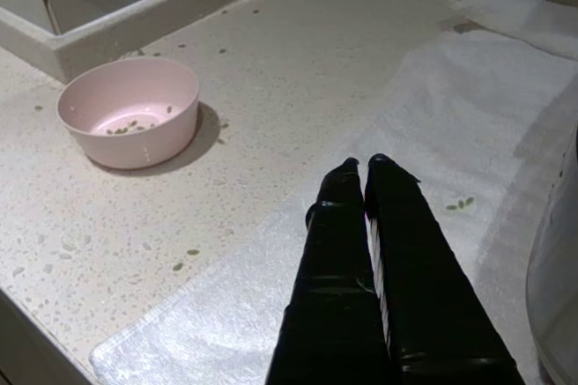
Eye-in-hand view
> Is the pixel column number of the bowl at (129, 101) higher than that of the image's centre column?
no
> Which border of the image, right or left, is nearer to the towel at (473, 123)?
right
